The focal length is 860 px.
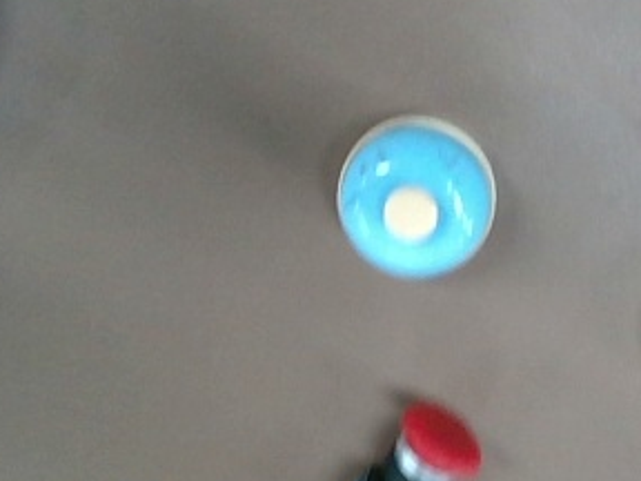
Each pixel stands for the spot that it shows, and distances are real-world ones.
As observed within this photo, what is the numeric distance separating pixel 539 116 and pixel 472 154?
3.5 cm

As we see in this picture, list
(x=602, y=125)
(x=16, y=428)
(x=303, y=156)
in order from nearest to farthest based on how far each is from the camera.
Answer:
(x=602, y=125) < (x=303, y=156) < (x=16, y=428)

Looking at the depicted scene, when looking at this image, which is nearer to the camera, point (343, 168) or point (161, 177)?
point (343, 168)

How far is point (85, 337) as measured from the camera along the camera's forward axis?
39.6 centimetres

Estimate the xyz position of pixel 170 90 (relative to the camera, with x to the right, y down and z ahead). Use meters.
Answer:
(-0.060, -0.062, 0.363)

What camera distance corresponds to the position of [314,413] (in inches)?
15.20

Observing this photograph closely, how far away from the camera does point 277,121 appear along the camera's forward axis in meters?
0.358

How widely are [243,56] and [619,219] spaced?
0.550ft

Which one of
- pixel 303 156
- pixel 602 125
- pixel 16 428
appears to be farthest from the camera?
pixel 16 428

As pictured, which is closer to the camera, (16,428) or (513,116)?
(513,116)

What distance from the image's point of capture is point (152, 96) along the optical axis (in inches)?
14.37

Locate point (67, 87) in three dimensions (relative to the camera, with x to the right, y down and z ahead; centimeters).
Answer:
(-10.1, -6.3, 37.0)

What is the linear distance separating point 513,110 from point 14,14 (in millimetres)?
205

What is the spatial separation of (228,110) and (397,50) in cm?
7.4

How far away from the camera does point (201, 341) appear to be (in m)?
0.387

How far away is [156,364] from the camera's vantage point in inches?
15.48

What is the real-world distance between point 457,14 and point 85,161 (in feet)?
0.543

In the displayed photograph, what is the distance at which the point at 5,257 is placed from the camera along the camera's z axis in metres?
0.393

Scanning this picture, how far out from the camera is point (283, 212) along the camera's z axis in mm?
367

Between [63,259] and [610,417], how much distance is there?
0.244 m

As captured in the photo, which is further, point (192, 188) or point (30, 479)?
point (30, 479)

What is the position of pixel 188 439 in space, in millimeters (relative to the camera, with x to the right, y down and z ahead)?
(-56, 87, 399)

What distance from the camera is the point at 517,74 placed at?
0.336 meters
